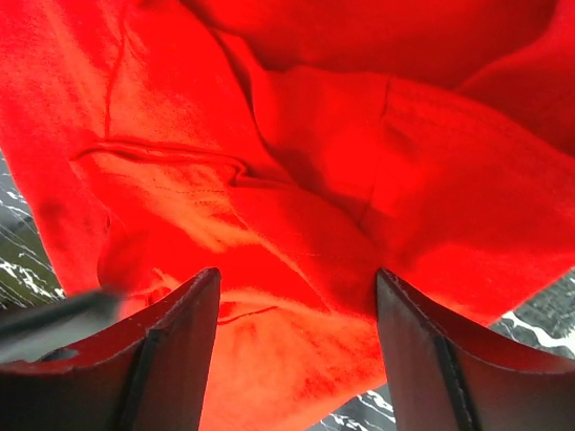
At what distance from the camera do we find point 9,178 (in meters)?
0.302

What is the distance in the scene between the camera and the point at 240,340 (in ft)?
0.887

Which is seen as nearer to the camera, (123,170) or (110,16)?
(110,16)

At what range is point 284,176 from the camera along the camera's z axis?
156mm

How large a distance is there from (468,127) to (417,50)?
0.026m

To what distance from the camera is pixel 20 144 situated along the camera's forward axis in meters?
0.221

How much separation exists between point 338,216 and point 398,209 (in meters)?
0.022

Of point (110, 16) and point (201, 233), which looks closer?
point (110, 16)

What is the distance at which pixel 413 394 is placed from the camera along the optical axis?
3.82 inches

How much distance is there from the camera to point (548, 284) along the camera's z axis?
0.130 meters

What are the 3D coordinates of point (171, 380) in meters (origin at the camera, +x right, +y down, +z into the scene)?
(-0.027, 0.038, 0.094)

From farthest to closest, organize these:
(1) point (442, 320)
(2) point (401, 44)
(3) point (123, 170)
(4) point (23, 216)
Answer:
(4) point (23, 216), (3) point (123, 170), (2) point (401, 44), (1) point (442, 320)

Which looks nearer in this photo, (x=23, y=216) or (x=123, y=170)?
(x=123, y=170)

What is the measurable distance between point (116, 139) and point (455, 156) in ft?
0.468

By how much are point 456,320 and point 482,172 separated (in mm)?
49

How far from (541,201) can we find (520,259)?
0.022 m

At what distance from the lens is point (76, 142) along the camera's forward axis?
20.5 cm

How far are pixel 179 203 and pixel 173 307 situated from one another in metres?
0.090

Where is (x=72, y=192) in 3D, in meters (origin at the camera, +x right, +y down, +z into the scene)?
(-0.126, -0.013, 0.245)

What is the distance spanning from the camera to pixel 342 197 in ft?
0.499

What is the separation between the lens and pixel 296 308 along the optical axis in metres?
0.181

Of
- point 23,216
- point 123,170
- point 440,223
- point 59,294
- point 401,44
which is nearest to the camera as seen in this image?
point 401,44

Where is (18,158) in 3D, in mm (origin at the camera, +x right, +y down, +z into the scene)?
(-149, -31, 230)
